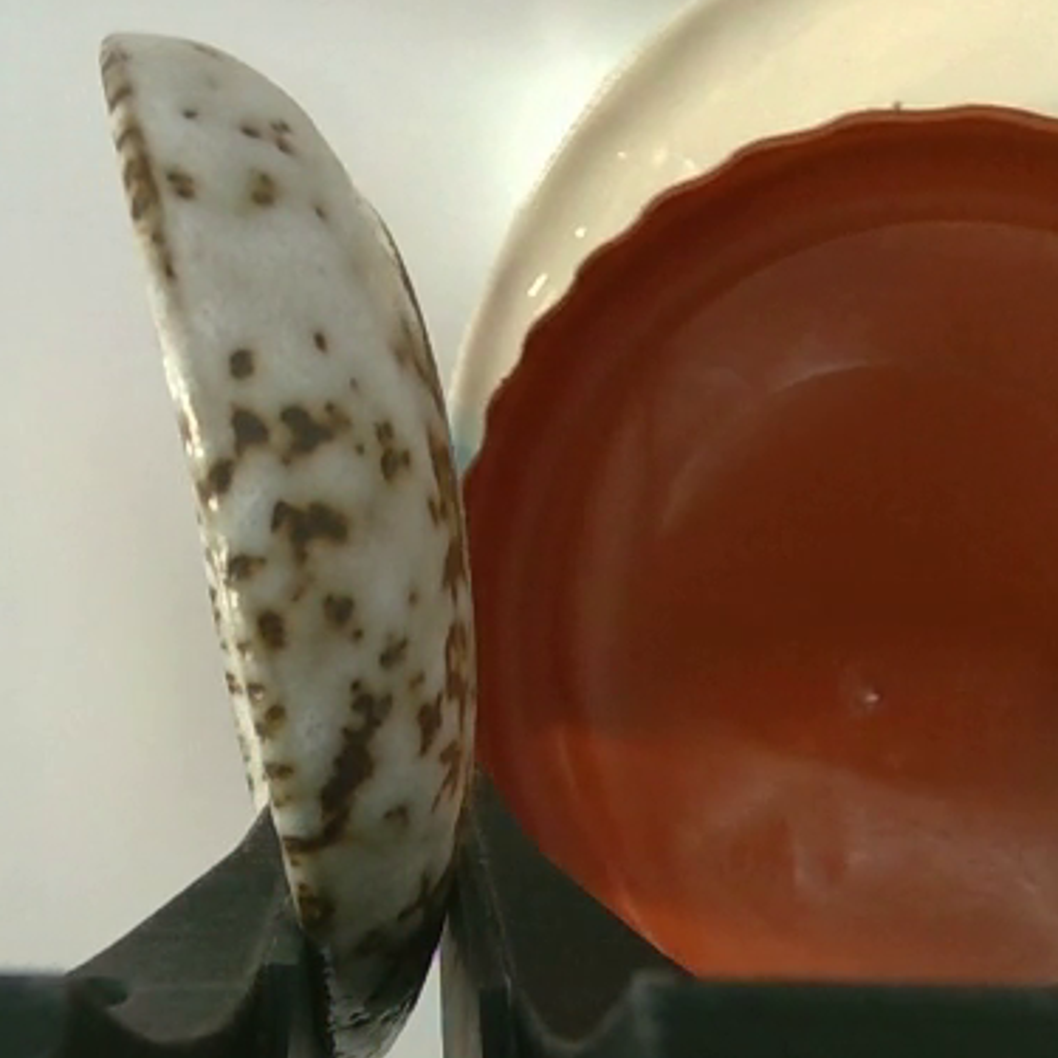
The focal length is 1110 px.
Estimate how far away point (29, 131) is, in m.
0.219
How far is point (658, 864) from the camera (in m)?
0.218
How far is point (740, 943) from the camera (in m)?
0.205
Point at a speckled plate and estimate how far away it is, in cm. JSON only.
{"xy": [300, 371], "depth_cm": 7.1}
